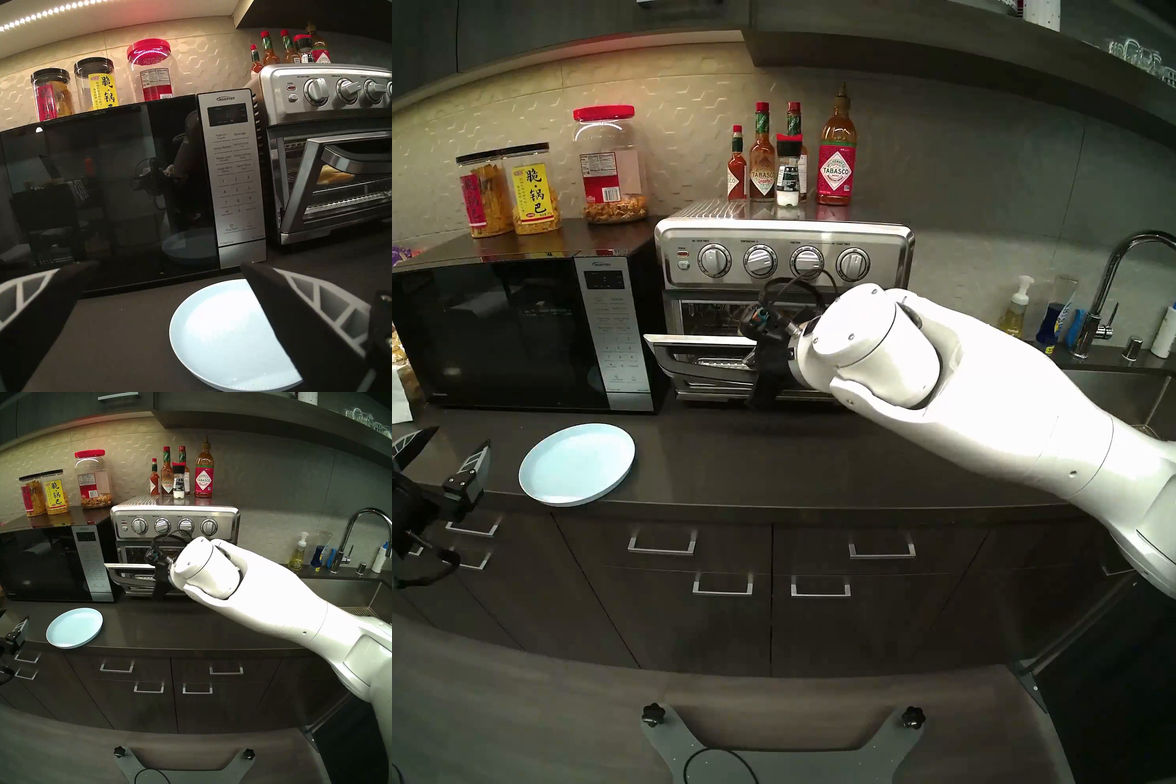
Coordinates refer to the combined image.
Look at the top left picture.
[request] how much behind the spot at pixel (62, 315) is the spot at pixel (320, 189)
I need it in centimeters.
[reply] Roughly 37.7 centimetres
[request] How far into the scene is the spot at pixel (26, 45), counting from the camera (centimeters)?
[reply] Roughly 58.0 centimetres
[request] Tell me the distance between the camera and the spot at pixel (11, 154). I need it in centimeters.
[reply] Roughly 30.5 centimetres
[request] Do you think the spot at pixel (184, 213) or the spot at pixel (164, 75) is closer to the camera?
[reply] The spot at pixel (184, 213)
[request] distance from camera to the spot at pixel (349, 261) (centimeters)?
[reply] Roughly 38.3 centimetres
